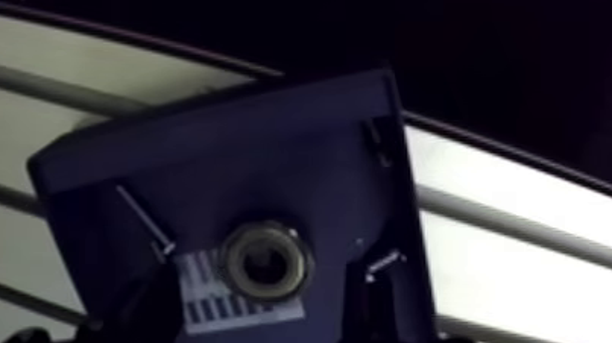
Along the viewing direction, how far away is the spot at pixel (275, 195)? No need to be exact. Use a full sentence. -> The distance between the lens and the spot at pixel (275, 195) is 8 in.
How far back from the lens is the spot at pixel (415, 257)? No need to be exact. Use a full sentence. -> Measured from the camera, the spot at pixel (415, 257) is 8 in away.
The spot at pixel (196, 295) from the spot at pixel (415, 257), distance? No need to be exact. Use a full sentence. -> The segment joining the spot at pixel (196, 295) and the spot at pixel (415, 257) has a length of 3 in.
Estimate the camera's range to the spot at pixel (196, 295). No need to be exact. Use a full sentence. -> The spot at pixel (196, 295) is at a depth of 9 in.
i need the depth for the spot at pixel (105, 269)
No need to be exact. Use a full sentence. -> The spot at pixel (105, 269) is at a depth of 8 in.
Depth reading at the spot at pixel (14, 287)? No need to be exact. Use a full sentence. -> The spot at pixel (14, 287) appears at a camera distance of 10 in.
